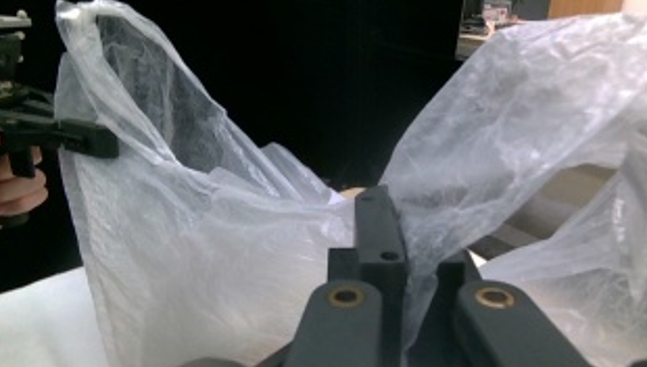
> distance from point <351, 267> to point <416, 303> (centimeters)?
1.4 cm
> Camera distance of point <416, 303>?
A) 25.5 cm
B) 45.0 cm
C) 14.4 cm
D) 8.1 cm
D) 8.1 cm
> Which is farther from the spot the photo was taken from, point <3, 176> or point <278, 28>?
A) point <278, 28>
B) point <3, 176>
A) point <278, 28>
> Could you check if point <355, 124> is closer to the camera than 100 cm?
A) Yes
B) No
B) No
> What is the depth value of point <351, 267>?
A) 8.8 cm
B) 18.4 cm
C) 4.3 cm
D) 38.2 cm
A) 8.8 cm
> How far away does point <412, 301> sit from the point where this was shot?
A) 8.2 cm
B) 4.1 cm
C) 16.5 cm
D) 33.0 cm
A) 8.2 cm
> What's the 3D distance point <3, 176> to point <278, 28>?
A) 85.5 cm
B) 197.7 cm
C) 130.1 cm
C) 130.1 cm
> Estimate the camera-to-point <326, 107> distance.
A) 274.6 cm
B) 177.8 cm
B) 177.8 cm
